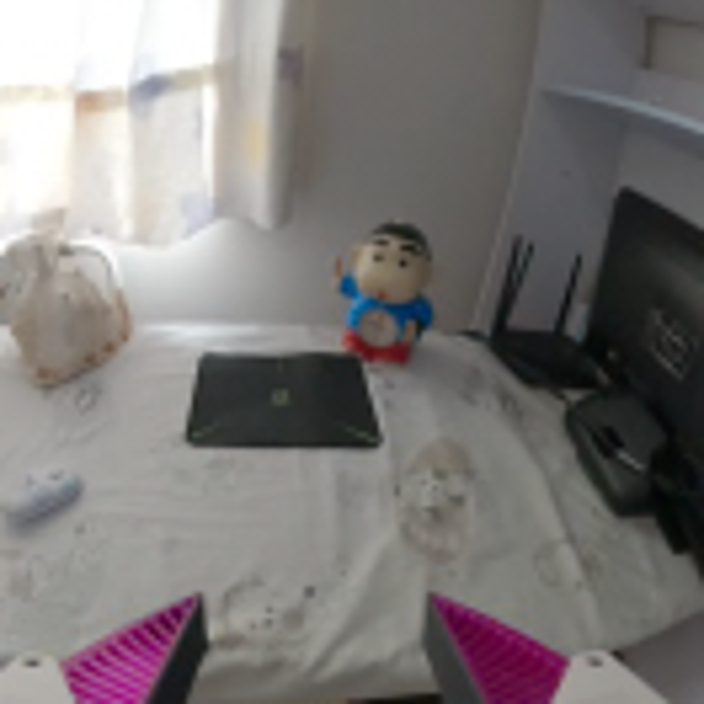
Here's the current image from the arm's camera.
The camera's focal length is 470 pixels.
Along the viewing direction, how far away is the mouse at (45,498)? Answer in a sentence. It's roughly 403 mm from the lens.
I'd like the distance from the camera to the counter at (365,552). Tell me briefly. 454 mm or so.
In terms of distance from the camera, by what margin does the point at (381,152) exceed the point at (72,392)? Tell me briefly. 311 mm, approximately.
